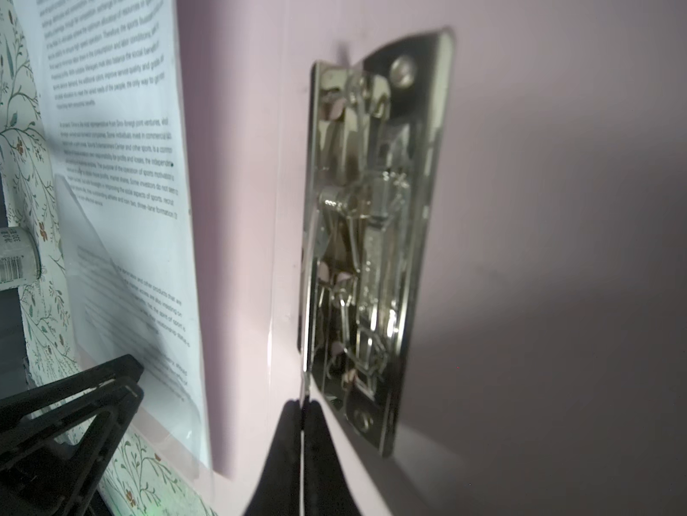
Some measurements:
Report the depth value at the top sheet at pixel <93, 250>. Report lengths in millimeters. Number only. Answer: 183
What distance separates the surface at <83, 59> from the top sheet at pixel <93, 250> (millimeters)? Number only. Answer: 112
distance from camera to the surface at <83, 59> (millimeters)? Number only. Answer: 144
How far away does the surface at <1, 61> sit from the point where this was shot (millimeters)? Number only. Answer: 216
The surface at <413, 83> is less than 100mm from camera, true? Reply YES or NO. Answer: YES
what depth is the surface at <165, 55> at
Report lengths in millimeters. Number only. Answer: 108
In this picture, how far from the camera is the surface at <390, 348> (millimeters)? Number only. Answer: 87
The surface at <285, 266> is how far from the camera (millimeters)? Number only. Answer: 101
